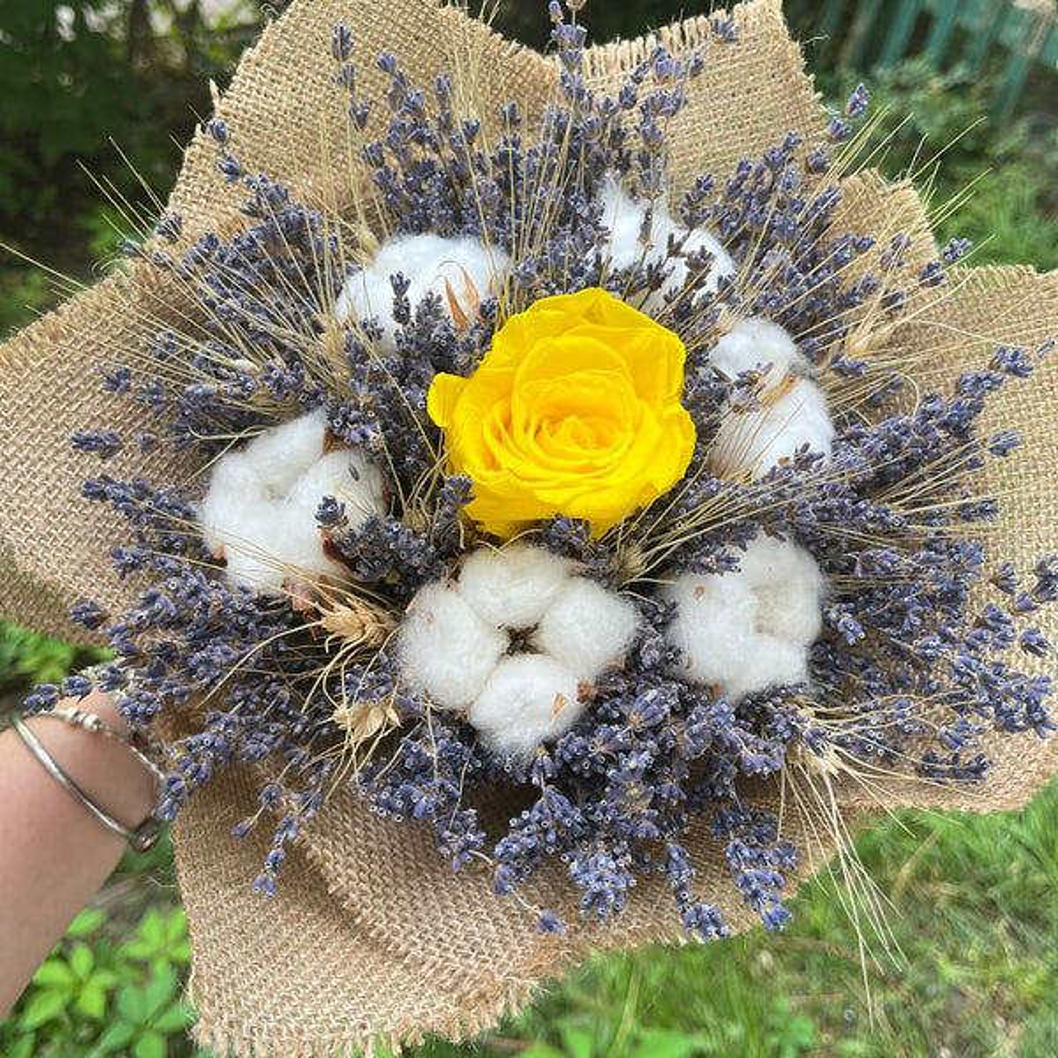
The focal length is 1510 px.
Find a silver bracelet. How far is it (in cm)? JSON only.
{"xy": [76, 792], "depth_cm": 47.5}
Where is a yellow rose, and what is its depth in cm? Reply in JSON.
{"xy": [568, 415], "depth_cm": 39.8}
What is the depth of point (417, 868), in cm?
42.3
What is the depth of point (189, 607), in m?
0.395
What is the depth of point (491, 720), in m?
0.399
